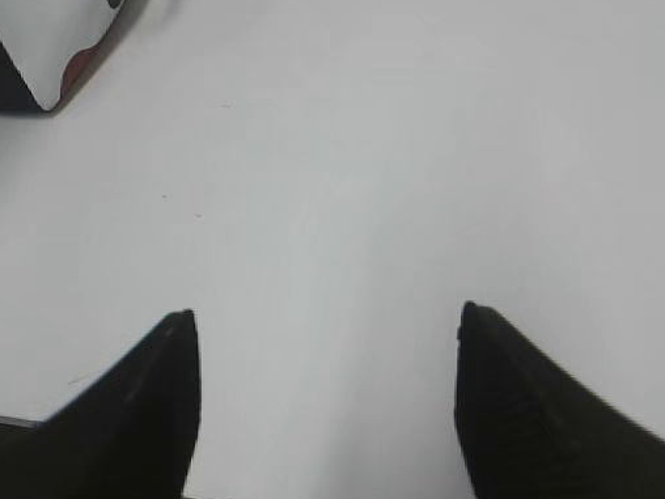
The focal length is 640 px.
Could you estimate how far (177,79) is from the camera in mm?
484

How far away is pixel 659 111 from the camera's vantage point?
444mm

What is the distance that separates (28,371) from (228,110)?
21.7 centimetres

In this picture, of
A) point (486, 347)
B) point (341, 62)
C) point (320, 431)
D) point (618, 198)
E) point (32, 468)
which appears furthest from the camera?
point (341, 62)

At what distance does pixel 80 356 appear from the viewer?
371 mm

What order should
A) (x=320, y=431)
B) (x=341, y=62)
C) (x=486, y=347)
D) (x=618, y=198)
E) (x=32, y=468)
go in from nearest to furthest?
1. (x=32, y=468)
2. (x=486, y=347)
3. (x=320, y=431)
4. (x=618, y=198)
5. (x=341, y=62)

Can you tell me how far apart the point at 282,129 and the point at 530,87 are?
183 mm

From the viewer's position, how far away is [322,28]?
1.661 feet

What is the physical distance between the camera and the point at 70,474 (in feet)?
0.23

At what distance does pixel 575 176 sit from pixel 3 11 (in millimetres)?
388

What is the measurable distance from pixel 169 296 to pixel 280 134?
5.53 inches

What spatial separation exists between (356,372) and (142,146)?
0.736ft

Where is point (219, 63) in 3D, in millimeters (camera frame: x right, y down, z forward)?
(-88, -144, 491)

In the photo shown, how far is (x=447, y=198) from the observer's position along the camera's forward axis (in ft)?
1.36

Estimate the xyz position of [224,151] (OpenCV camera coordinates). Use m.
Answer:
(-0.075, -0.069, 0.445)

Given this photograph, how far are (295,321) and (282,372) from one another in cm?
3.1

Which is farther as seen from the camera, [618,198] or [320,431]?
[618,198]

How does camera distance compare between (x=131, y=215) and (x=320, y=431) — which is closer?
(x=320, y=431)

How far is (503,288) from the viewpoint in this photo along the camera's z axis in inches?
14.95

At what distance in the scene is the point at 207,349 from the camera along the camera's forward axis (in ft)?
1.21

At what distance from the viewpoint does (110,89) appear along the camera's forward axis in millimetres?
482

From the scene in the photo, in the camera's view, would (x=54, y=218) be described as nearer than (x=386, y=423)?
No

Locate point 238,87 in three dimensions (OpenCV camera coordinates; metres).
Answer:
(-0.070, -0.122, 0.477)
